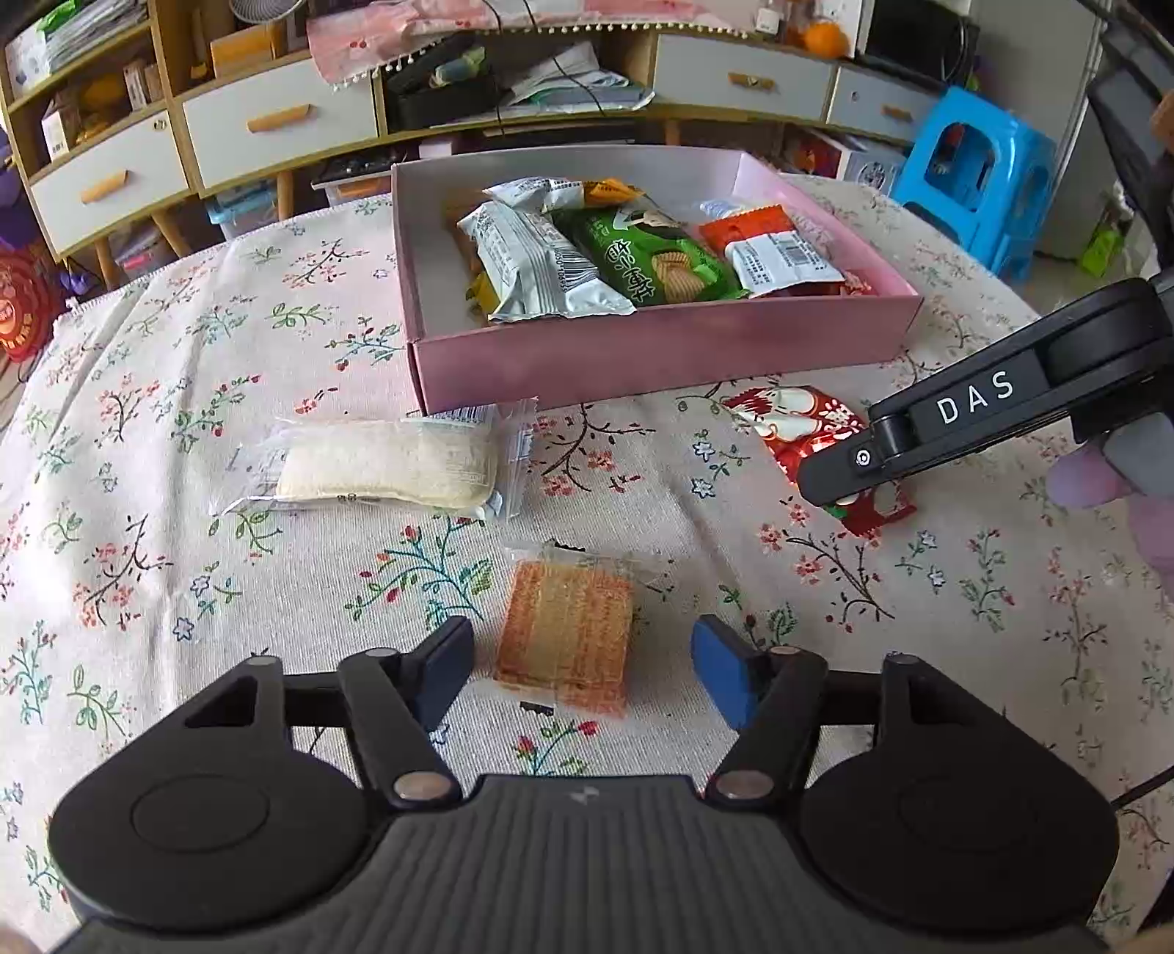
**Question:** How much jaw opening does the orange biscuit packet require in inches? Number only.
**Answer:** 1.4

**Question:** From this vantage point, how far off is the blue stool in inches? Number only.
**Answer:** 41.6

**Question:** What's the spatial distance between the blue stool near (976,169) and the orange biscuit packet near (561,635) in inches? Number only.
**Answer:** 70.0

